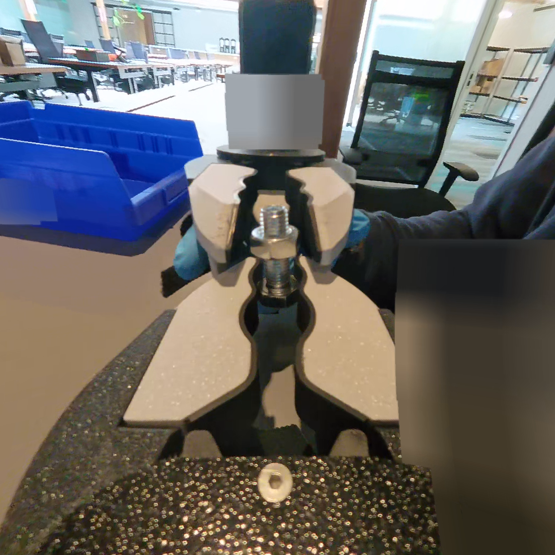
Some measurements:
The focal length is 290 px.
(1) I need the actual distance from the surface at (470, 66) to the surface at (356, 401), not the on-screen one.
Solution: ~3.4 metres
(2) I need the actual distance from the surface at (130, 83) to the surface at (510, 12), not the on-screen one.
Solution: ~5.8 metres
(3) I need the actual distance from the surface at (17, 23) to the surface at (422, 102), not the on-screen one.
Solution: ~6.5 metres
